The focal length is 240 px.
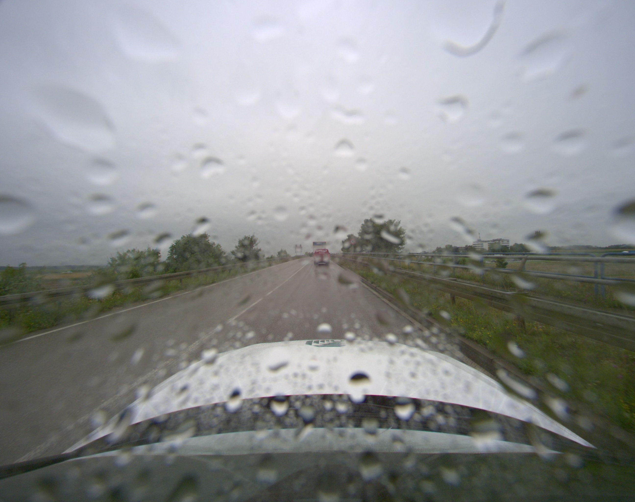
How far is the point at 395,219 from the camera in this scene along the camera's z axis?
109 ft

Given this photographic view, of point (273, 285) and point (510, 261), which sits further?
point (510, 261)

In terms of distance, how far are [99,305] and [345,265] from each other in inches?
729

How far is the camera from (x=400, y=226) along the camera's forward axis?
32025 millimetres

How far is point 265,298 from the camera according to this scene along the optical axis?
26.1 ft

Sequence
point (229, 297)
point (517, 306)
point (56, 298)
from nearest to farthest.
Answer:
point (517, 306) → point (56, 298) → point (229, 297)

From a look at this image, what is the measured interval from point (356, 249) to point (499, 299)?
56.8m

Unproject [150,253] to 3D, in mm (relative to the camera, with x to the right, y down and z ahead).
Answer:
(-12445, 287, 17234)

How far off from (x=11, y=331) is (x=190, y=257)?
16456mm

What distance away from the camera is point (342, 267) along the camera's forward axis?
2292cm

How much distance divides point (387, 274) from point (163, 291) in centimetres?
959

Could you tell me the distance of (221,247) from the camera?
70.2 ft

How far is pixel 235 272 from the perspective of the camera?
732 inches

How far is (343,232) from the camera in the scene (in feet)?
82.1

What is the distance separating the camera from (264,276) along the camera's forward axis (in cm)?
1549

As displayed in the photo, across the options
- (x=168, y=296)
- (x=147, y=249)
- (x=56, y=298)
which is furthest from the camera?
(x=147, y=249)

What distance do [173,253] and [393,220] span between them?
87.1ft

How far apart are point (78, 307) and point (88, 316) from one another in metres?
0.88

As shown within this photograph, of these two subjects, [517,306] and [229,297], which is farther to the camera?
[229,297]

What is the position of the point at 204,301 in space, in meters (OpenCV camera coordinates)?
(-3.86, 1.67, 7.82)

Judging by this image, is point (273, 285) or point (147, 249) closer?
point (273, 285)

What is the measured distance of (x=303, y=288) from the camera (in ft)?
32.6

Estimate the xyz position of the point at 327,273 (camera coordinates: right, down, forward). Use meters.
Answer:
(0.69, 2.68, 26.99)
